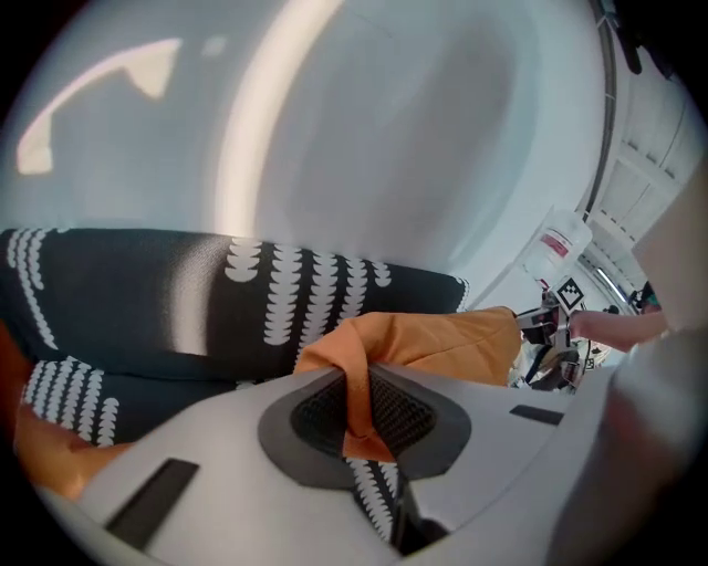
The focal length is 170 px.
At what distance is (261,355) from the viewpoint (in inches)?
10.74

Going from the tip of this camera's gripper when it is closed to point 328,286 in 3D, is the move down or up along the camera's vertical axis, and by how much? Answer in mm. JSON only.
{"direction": "up", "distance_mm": 47}

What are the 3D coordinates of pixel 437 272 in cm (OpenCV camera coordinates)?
(26.6, -3.4, 51.2)

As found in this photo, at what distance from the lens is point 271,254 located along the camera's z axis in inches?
9.04

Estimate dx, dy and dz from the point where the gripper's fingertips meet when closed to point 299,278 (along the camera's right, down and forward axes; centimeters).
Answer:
(-9.6, -6.1, 14.1)

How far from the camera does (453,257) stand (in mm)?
488

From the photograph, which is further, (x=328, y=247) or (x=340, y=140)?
(x=328, y=247)

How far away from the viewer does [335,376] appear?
0.288 ft

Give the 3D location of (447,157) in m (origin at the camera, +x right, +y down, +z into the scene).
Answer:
(0.174, -0.240, 0.250)

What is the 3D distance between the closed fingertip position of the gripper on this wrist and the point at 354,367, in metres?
0.017

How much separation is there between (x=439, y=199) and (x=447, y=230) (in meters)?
0.105

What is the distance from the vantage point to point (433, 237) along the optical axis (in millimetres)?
391

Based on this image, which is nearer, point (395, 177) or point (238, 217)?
point (238, 217)

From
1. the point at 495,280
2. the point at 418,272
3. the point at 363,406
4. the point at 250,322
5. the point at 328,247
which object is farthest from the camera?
the point at 495,280

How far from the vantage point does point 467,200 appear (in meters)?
0.342

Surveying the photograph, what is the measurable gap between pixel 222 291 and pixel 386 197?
0.303 m

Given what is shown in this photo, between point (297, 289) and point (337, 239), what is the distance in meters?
0.118

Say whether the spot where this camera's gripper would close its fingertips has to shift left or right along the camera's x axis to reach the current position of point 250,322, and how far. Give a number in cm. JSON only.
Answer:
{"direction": "left", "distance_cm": 17.5}

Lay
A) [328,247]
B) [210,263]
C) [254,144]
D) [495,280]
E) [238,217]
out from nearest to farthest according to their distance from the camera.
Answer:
[254,144]
[210,263]
[238,217]
[328,247]
[495,280]

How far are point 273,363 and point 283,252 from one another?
0.220 m

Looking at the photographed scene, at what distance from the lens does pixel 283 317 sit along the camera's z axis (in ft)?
0.856

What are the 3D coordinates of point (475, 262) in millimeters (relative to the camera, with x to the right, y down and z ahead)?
(479, -82, 585)

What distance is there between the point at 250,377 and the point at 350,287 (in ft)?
0.963

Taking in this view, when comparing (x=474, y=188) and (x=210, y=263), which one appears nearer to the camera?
(x=210, y=263)

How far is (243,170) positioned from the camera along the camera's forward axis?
0.557 feet

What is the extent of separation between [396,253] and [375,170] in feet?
0.639

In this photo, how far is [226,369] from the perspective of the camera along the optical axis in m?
0.258
